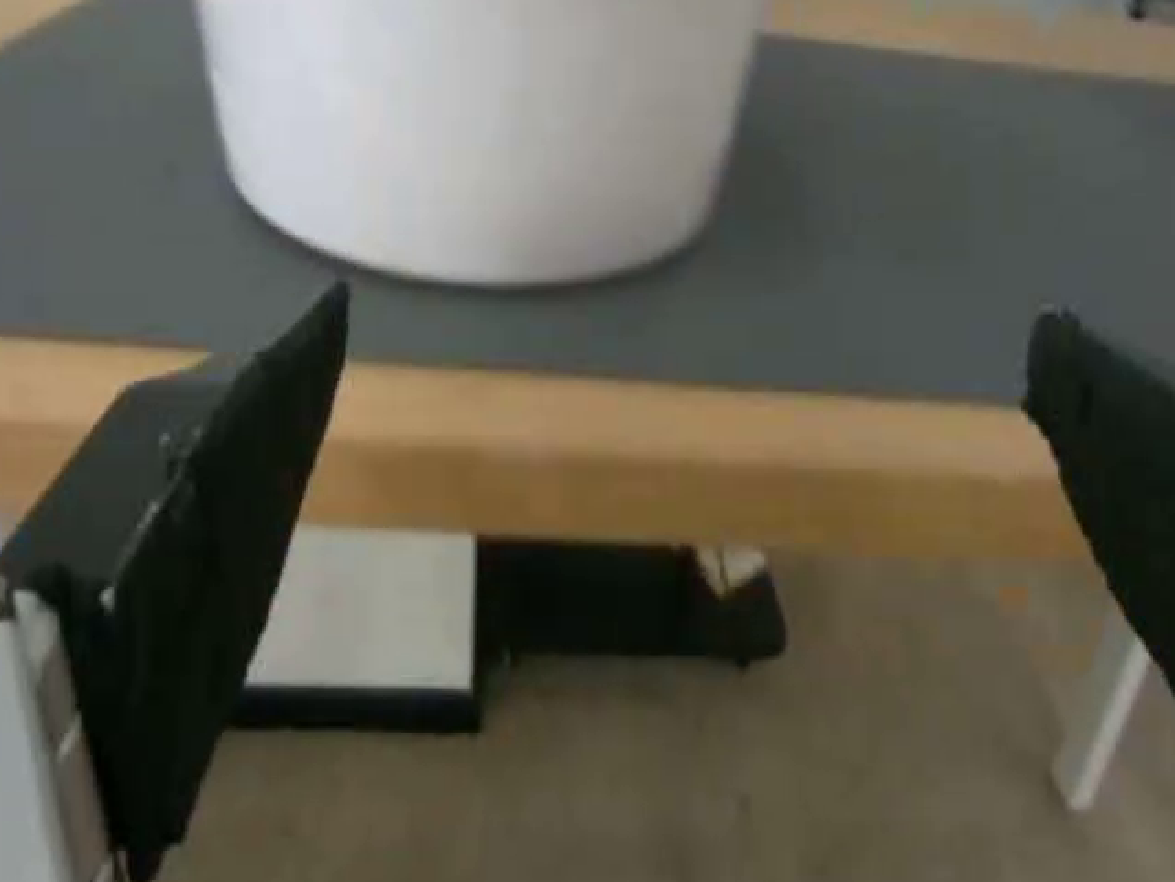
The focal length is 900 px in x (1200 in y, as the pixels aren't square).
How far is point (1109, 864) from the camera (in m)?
1.124
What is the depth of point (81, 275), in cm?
28.0
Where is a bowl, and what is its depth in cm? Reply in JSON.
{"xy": [472, 43], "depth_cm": 25.5}
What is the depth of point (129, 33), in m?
0.466
